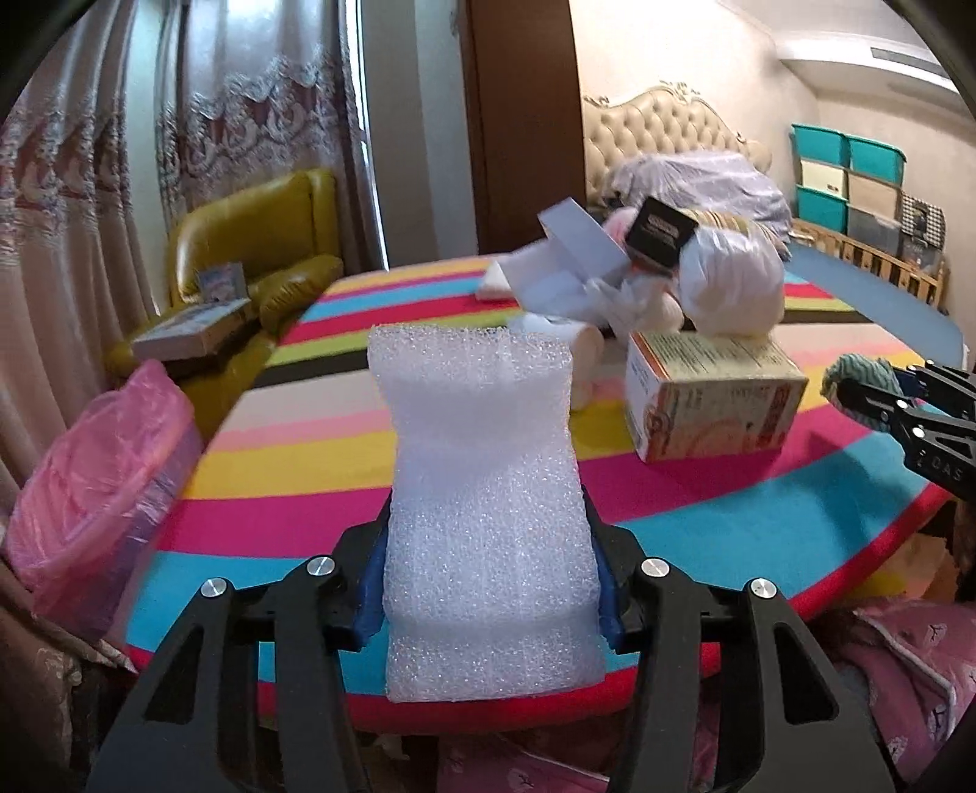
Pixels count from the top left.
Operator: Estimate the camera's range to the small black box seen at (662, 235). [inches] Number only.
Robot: 7.7
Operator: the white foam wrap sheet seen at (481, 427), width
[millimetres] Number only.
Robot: 46
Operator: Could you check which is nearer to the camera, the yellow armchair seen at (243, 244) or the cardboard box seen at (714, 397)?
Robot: cardboard box
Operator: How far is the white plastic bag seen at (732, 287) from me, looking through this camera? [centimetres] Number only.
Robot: 16.2
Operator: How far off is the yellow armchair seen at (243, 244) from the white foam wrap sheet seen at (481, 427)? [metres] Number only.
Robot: 1.588
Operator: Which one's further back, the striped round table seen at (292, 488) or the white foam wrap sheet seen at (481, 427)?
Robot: striped round table
